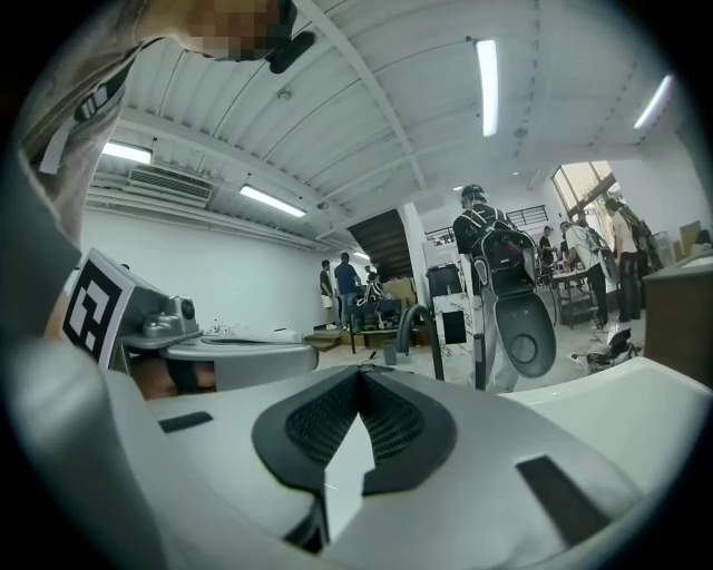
From the camera's viewpoint, the closer of the spot at pixel (x=397, y=266) and the spot at pixel (x=285, y=272) is the spot at pixel (x=285, y=272).
From the viewpoint of this photo, the spot at pixel (x=354, y=177) is 255 centimetres away.
Relative to the camera, the spot at pixel (x=429, y=287) sits at a depth of 302 centimetres.
From where the picture was taken, the spot at pixel (x=215, y=194) is about 216 centimetres away.
Between the spot at pixel (x=468, y=169) and the spot at pixel (x=315, y=294), the object deeper in the scene is the spot at pixel (x=315, y=294).
